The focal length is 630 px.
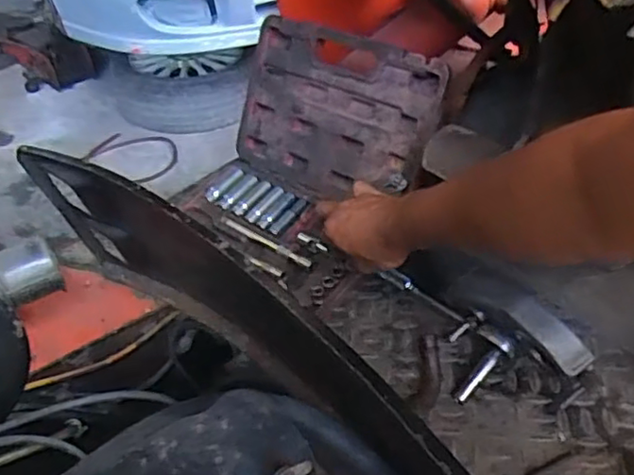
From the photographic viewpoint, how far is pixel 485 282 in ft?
2.051

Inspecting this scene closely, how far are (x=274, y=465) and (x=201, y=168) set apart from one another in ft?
6.269

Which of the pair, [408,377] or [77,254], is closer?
[408,377]

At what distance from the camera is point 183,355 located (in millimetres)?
788

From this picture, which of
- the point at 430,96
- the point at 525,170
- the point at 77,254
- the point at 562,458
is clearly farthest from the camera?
the point at 77,254

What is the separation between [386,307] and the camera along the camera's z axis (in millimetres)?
725

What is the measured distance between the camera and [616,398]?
2.002 feet

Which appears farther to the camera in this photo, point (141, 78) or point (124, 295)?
point (141, 78)

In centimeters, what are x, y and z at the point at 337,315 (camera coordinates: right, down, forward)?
(2.4, 9.0, 72.4)

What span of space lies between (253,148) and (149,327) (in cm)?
28.8

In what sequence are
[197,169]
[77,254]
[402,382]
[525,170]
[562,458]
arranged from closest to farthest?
[525,170]
[562,458]
[402,382]
[77,254]
[197,169]

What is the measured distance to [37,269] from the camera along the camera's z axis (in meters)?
0.625

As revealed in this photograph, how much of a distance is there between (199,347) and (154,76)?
73.23 inches

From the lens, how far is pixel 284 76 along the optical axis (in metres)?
0.864

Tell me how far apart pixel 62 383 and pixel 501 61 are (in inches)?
28.02

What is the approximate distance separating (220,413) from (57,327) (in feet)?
1.192

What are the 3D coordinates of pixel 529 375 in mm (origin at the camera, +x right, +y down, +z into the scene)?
(210, 137, 635)

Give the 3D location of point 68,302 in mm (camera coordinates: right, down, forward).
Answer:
(-311, 81, 777)

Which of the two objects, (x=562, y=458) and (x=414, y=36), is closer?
(x=562, y=458)

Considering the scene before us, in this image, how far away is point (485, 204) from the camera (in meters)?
0.483

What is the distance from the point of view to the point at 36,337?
2.370ft

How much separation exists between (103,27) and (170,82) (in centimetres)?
48.8

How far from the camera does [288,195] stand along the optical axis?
0.833 meters
